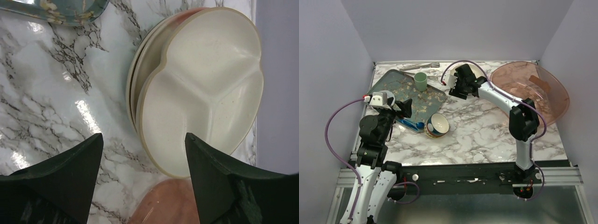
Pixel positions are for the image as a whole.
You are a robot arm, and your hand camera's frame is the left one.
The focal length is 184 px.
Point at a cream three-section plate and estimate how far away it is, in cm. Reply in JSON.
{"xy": [210, 84], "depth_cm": 23.9}
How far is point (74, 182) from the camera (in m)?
0.095
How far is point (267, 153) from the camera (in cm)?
49.1
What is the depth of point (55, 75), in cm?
20.4
